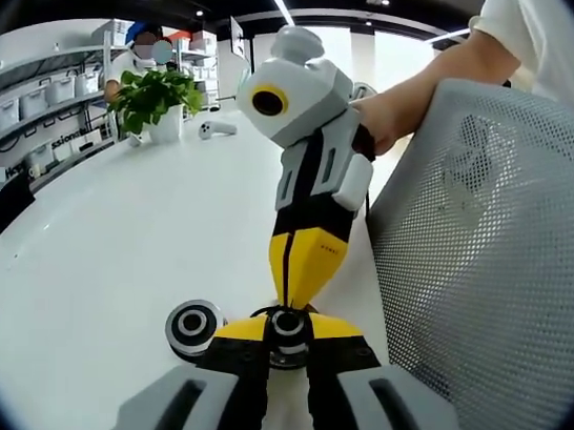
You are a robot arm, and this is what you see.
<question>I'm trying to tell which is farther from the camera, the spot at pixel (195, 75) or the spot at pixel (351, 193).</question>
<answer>the spot at pixel (195, 75)</answer>
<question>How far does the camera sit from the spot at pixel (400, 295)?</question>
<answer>0.153 m</answer>
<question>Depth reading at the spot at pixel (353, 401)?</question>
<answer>0.044 m</answer>
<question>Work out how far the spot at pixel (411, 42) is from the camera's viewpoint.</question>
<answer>3.759 m</answer>
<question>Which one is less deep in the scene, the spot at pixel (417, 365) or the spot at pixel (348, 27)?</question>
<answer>the spot at pixel (417, 365)</answer>
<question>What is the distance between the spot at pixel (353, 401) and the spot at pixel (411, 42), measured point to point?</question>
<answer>6.656 m</answer>
